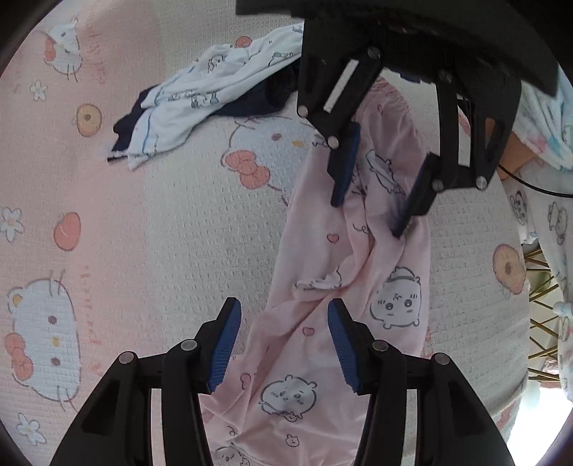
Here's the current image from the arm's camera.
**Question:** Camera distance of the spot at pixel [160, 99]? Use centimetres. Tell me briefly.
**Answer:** Maybe 19.5 cm.

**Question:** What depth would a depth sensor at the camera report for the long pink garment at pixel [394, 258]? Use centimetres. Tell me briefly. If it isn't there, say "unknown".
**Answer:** 12.6 cm or so.

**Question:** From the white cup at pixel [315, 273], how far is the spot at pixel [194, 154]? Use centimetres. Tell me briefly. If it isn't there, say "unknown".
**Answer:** unknown

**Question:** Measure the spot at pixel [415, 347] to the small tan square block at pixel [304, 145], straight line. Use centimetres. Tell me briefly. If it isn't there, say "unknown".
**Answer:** unknown

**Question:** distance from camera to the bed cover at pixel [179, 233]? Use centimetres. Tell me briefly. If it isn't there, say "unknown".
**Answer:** About 17.1 cm from the camera.

